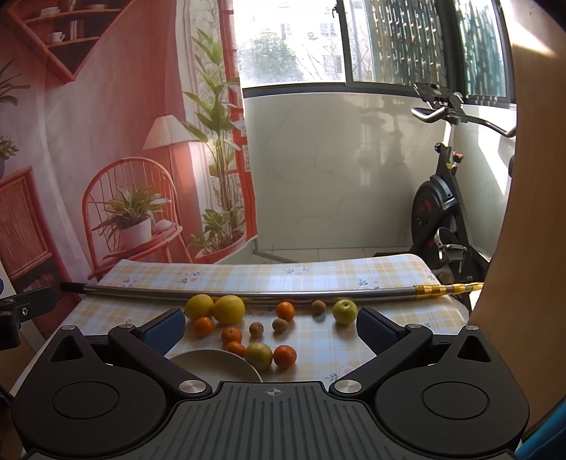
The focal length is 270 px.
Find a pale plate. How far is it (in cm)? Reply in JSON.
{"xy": [215, 366], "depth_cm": 40.6}
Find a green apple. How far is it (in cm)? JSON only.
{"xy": [345, 310], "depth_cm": 46.1}
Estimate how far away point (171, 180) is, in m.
1.005
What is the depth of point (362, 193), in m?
1.532
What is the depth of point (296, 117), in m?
1.366
